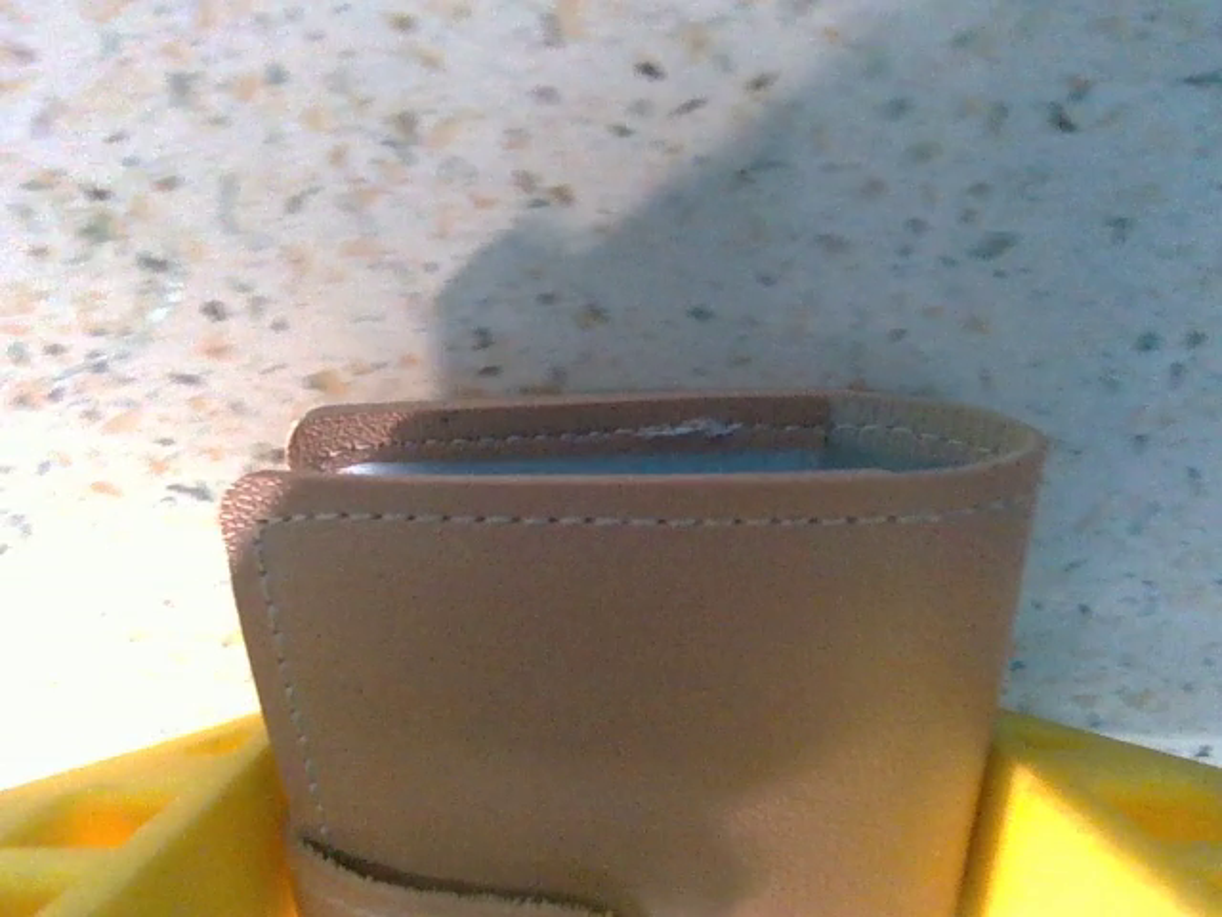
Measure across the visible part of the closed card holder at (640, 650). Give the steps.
True size ≈ 6.8 cm
Opposite edges: (249, 655), (1007, 655)
Apparent size = 1007 - 249 = 758 px
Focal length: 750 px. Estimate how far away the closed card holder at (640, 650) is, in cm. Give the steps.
Depth = focal length * true size / apparent size = 750 * 6.8 / 758 = 6.7 cm
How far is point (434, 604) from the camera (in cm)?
6.3
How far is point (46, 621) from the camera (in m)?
0.097
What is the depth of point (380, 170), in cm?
7.6
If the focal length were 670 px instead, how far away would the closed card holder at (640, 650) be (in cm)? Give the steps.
Depth = focal length * true size / apparent size = 670 * 6.8 / 758 = 6.0 cm
